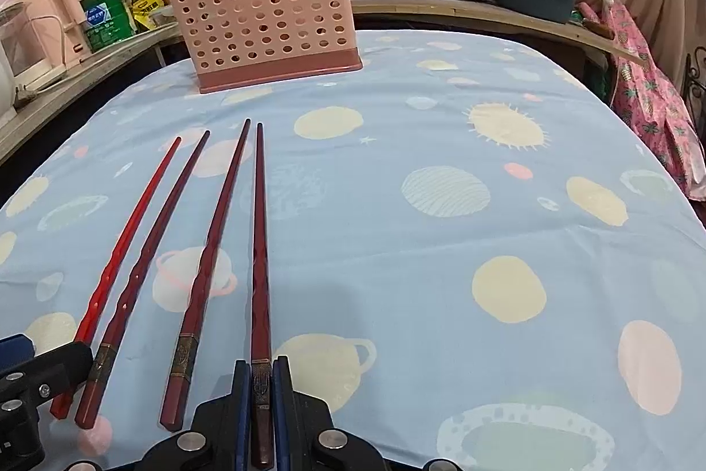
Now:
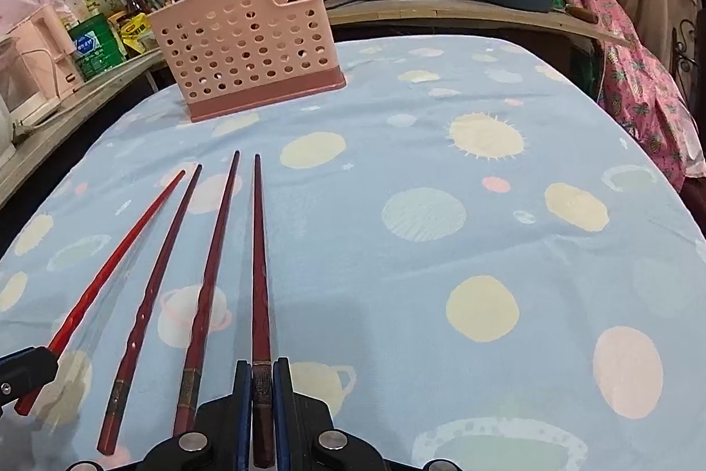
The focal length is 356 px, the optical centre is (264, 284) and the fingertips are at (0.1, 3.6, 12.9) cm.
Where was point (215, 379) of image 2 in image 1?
[215, 347]
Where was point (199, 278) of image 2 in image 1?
[201, 240]
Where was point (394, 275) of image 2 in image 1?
[416, 249]
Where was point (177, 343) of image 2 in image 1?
[173, 306]
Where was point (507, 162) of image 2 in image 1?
[528, 152]
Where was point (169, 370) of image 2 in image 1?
[162, 335]
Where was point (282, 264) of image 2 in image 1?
[293, 230]
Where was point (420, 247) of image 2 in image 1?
[443, 223]
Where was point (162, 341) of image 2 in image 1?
[156, 303]
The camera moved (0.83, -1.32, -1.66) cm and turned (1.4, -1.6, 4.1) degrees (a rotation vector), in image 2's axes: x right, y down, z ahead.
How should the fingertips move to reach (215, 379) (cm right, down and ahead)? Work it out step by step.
Same point in image 1: (215, 347)
Lens distortion: too large to triangulate
Depth by eye ≈ 15.9 cm
Right of the camera = (x − centre x) × depth ÷ focal length = (215 − 264) × 15.9 ÷ 356 = -2.2 cm
Down from the camera = (y − centre y) × depth ÷ focal length = (379 − 284) × 15.9 ÷ 356 = 4.2 cm
From the fingertips = (right, down, depth) − fingertips = (-2.2, 4.2, 15.9) − (0.1, 3.6, 12.9) = (-2.3, 0.6, 3.0) cm
If I closed now, would that point be between the fingertips? no
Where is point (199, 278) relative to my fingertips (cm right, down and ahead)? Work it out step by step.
Same point in image 1: (201, 240)
Lens distortion: small
Corrected for the turn = (201, 240) rotated by (-1.4, 1.6, -4.1) degrees = (209, 253)
Parallax in y = 253 − 278 = -25 px
Pixels from centre = 253 − 284 = -31 px
Depth = (focal length × move down − pixels from centre × move ahead) ÷ parallax = (356 × (-1.32) − (-31) × (-1.66)) ÷ (-25) = (-469.92 − 51.46) ÷ (-25) = -521.38 ÷ (-25) = 20.9 cm
Right of the camera = (x − centre x) × depth ÷ focal length = (199 − 264) × 20.9 ÷ 356 = -3.8 cm
Down from the camera = (y − centre y) × depth ÷ focal length = (278 − 284) × 20.9 ÷ 356 = -0.4 cm
From the fingertips = (right, down, depth) − fingertips = (-3.8, -0.4, 20.9) − (0.1, 3.6, 12.9) = (-3.9, -4.0, 8.0) cm
If I closed now, would that point be between the fingertips? no
